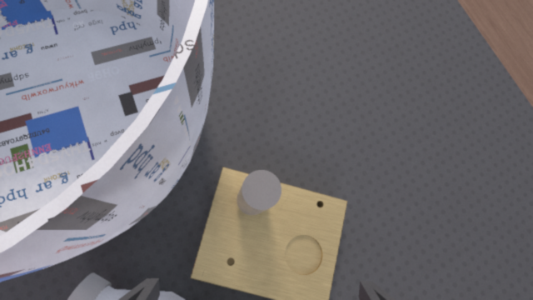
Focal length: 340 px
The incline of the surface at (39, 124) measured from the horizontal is 0°.
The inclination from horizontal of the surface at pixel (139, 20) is 76°.
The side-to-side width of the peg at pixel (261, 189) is 2.2 centimetres.
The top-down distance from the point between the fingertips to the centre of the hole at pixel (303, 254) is 4.7 centimetres.
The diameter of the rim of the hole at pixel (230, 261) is 0.5 centimetres.
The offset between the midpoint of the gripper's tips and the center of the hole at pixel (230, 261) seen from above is 0.6 centimetres.
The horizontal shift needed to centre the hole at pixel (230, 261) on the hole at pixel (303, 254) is 5.2 centimetres.
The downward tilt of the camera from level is 75°.
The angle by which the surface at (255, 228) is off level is 0°.
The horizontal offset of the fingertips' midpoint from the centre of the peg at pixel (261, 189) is 4.1 centimetres.
